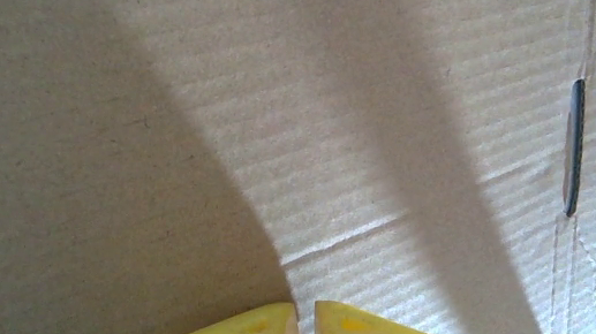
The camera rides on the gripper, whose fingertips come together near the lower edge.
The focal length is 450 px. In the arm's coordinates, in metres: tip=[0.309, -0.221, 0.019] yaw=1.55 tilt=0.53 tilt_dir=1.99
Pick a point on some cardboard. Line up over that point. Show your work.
Cardboard: at (228, 96)
Going straight down, the gripper lands at: (301, 325)
Error right in the image ≈ -0.014 m
Error up in the image ≈ 0.048 m
Image right, in the arm's axes = (cos(yaw), sin(yaw)) = (cos(1.55), sin(1.55)) = (0.021, 1.000)
Image up, in the arm's axes = (-sin(yaw), cos(yaw)) = (-1.000, 0.021)
Move = error right · image right + error up · image up = -0.014 · (0.021, 1.000) + 0.048 · (-1.000, 0.021) = (-0.048, -0.013) m
New position = tip + move = (0.309, -0.221) + (-0.048, -0.013) = (0.261, -0.234) m
Length of the move = √((-0.048)² + (-0.013)²) = 0.050 m
Lined up already (within 0.02 m)? 0.050 ≥ 0.02, so no
